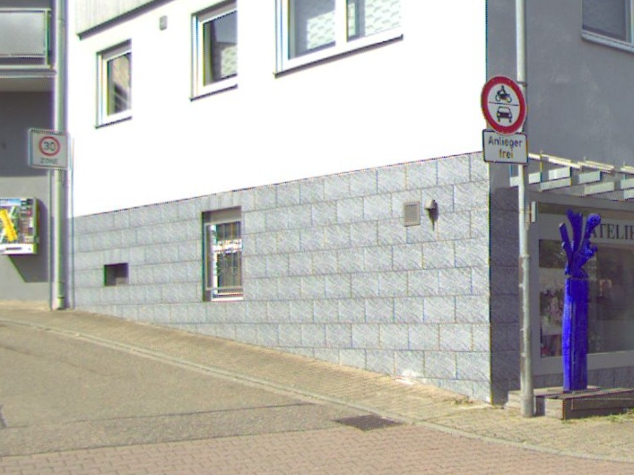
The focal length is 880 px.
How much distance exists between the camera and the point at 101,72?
16611 mm

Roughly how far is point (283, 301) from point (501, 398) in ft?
12.7

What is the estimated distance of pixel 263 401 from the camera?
901 centimetres

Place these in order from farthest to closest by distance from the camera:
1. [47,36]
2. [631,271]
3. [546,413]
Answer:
[47,36] > [631,271] > [546,413]

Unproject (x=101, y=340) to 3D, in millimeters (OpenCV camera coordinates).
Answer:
(-2844, 1366, 12955)

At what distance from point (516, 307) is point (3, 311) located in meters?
9.46

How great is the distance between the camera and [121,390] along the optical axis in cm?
955

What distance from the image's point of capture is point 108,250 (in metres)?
16.0

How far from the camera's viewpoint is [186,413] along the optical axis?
8.48m

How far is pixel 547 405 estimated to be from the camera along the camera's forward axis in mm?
8878

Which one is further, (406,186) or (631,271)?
(631,271)

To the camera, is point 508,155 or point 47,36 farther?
point 47,36

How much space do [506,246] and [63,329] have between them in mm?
7402

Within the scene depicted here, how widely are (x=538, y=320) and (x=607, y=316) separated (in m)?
3.30

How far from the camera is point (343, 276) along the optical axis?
11338 millimetres

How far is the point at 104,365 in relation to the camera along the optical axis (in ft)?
36.4

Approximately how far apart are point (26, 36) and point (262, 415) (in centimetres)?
1125

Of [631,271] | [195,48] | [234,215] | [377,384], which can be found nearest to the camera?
[377,384]

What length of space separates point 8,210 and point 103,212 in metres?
2.95

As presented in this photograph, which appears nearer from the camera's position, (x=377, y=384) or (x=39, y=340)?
(x=377, y=384)

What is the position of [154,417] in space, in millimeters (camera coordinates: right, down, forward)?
(-1391, 1545, 8312)

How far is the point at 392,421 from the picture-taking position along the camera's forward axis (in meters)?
8.33

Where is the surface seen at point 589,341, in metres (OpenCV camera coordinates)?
(3.49, 1.30, 10.93)
